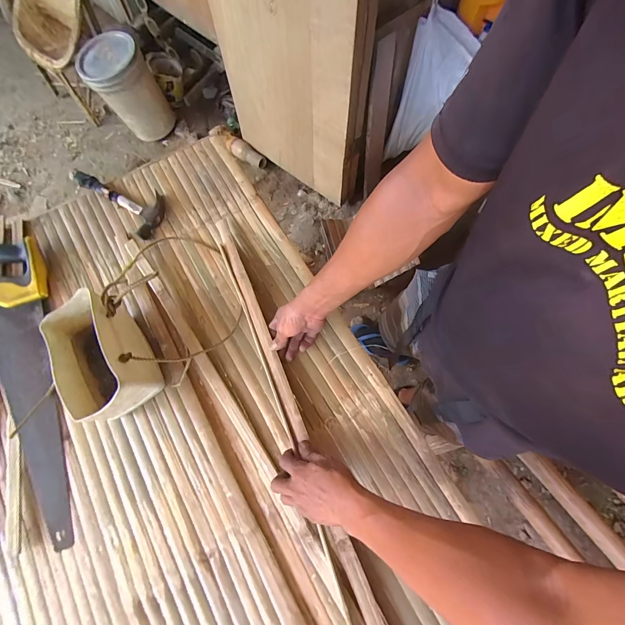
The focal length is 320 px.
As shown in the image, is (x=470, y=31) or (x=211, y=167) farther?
(x=470, y=31)

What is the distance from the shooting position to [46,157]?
201.4cm

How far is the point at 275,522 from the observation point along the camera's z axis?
20.02 inches

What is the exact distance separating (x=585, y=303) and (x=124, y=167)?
7.956 feet

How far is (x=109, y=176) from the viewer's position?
196.2 cm

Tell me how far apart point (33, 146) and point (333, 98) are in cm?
217.7

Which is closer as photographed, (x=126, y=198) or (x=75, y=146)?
(x=126, y=198)

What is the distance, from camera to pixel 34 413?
0.561m

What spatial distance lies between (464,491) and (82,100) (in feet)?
9.740

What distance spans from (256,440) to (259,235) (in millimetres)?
410

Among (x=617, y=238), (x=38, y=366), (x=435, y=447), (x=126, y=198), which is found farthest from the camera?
(x=435, y=447)

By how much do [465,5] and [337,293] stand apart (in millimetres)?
1381

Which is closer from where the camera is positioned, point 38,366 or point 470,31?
point 38,366

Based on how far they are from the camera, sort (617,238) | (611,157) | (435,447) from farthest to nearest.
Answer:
1. (435,447)
2. (617,238)
3. (611,157)

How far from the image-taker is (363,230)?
366 mm

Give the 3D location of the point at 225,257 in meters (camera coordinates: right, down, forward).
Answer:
(-0.181, -0.116, 0.659)

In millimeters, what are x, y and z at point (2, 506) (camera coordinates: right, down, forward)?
(-528, 331, 540)

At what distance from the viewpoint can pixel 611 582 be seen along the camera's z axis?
188 mm

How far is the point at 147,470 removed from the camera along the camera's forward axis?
54.8 cm

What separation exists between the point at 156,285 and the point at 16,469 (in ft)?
1.289

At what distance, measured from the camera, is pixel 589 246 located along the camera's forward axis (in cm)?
21.1

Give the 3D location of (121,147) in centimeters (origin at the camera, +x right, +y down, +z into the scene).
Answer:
(-119.1, -102.7, 195.3)

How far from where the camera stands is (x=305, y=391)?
57.0 cm
